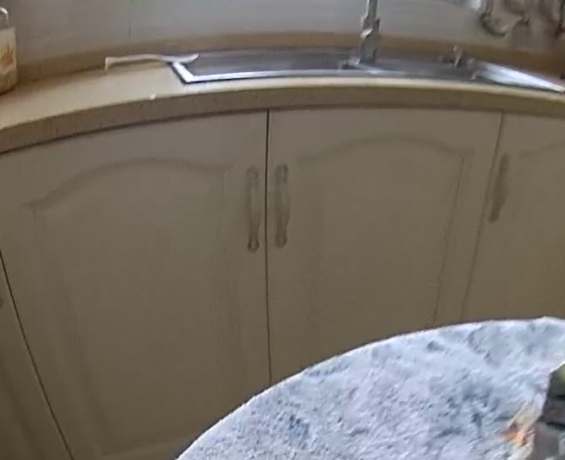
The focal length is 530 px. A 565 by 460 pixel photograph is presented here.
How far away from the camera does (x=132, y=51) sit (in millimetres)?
1291

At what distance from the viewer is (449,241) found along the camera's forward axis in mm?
1092

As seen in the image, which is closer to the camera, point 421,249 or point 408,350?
point 408,350

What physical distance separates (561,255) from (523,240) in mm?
142

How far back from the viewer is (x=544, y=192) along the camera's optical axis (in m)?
1.10

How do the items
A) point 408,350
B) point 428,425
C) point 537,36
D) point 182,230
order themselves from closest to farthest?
point 428,425, point 408,350, point 182,230, point 537,36

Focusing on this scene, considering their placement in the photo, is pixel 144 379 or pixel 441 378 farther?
pixel 144 379

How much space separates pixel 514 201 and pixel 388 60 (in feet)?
1.63

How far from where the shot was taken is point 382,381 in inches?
14.76

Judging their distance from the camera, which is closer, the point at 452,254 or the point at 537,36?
the point at 452,254

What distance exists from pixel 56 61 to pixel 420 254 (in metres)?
0.99

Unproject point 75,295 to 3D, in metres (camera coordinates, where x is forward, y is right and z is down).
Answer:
(0.916, -0.366, 0.094)

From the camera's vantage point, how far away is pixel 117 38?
4.158ft

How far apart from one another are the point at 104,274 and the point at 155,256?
3.72 inches

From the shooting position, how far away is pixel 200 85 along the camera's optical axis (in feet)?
3.00

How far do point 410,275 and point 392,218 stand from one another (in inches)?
5.68

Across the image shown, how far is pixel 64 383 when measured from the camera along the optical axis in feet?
3.21

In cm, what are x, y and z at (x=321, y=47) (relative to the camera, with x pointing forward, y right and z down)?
(141.3, 7.9, -48.8)

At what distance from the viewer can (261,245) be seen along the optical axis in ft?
3.23

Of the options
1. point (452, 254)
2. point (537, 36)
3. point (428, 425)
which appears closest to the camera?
point (428, 425)

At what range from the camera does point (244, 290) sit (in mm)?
1011

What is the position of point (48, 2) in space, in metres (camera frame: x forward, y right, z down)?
(1.179, -0.596, -0.576)

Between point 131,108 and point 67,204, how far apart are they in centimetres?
17.8
